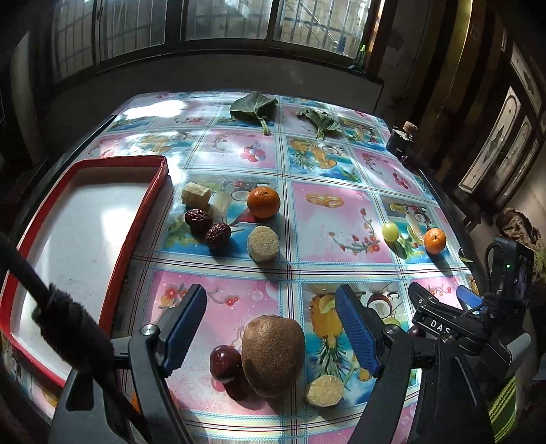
1. Can you tell how far the fuzzy brown kiwi located at x=272, y=355 is from the camera? Give it in centimetres.
11.9 centimetres
2. Can you tell how far the small orange tangerine located at x=263, y=202 is from the camera? Give it in centimetres.
22.1 centimetres
3. Can you tell how far the spot at x=377, y=132 is from the camera? Give it in centimetres.
47.7 centimetres
4. Can you tell how far the spot at x=245, y=123 is from the camera? Give it in centimetres.
39.6 centimetres
5. Can you tell how far the glossy fruit-printed tablecloth located at x=327, y=222 is from the camera? Give it in centimetres.
25.2 centimetres
